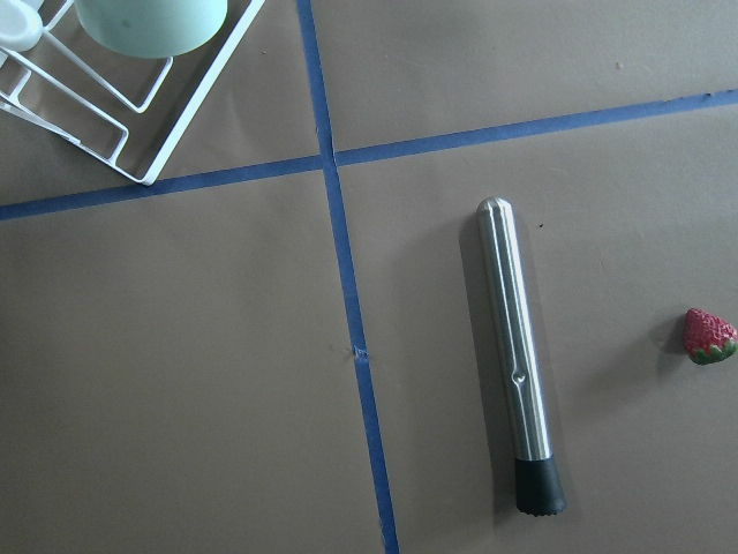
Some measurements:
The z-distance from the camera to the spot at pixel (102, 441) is 14.3 inches.
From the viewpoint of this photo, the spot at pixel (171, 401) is 14.3 inches away.
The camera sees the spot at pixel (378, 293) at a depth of 14.4 inches.
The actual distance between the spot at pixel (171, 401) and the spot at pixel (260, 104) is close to 8.3 inches.
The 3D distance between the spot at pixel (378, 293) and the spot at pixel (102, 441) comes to 8.4 inches.
